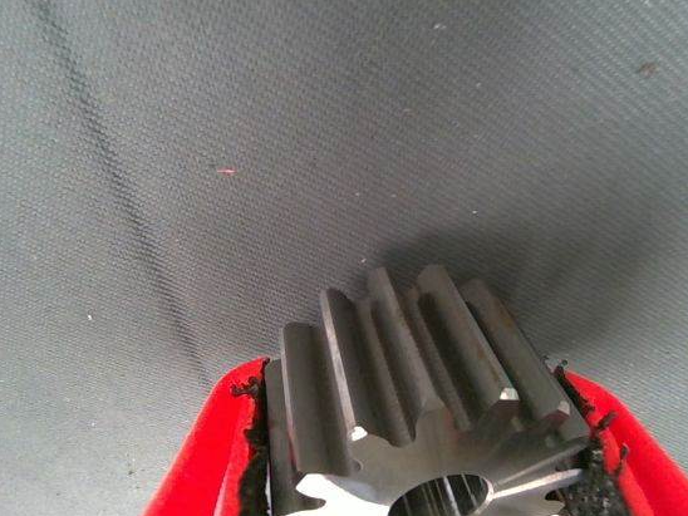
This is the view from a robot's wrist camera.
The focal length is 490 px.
Tell me the distance from the viewpoint to the thick gear @ column 427, row 409. Use cm. Digits only.
Answer: 6.3
Tell me the distance from the viewpoint to pixel column 256, row 94. Use cm. Digits only.
Answer: 7.6
Tell me the distance from the viewpoint to pixel column 654, row 112. Use cm. Digits only.
Answer: 7.8
Tell me the distance from the viewpoint to pixel column 623, row 328. Use cm. Digits only.
Answer: 10.9
Tell me the distance from the viewpoint to pixel column 614, row 240. Use cm. Digits only.
Answer: 9.3
Tell me the distance from the viewpoint to pixel column 112, row 471. Use cm. Digits only.
Answer: 14.1
How far does the camera sit from pixel column 133, row 167 in cm? Digits only.
Answer: 8.3
